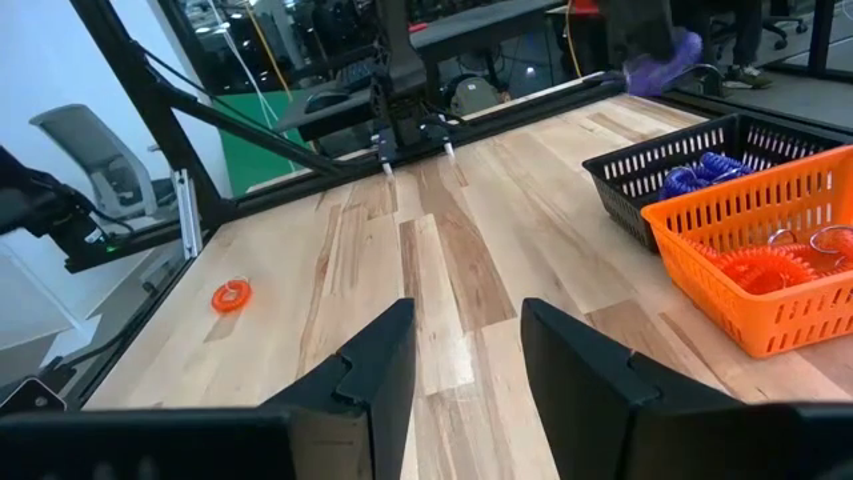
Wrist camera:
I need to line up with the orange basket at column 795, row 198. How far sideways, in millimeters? 244 right
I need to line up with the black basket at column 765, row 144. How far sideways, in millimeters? 274 right
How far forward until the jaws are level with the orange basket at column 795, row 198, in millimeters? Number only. 200
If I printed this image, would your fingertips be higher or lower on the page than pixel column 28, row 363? higher
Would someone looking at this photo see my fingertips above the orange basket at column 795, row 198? no
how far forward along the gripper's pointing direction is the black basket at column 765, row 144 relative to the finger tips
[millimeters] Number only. 280
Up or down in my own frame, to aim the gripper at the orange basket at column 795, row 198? down
